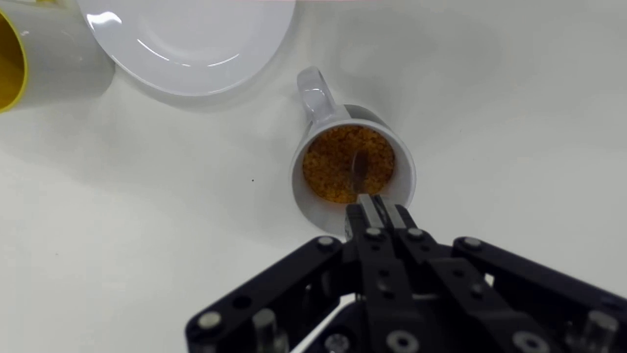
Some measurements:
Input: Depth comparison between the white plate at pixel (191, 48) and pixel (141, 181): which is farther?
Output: pixel (141, 181)
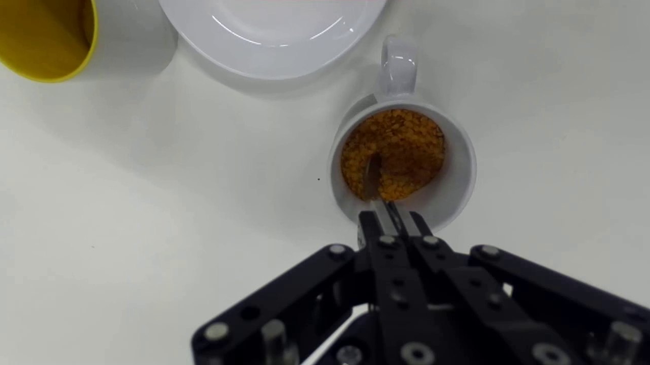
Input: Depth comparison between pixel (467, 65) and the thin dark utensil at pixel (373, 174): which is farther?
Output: pixel (467, 65)
